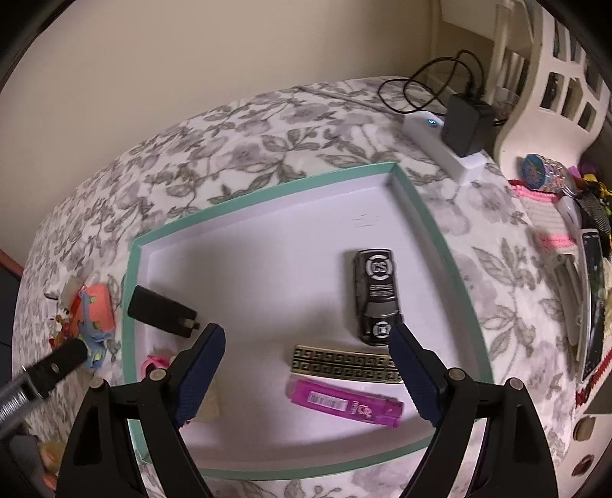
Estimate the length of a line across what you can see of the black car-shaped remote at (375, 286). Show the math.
True size ≈ 6.8 cm
Opposite edges: (372, 248), (380, 346)
Apparent size = √((380 − 372)² + (346 − 248)²) = 98 px
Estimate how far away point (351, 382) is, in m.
0.150
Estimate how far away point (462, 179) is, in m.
0.204
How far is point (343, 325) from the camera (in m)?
0.169
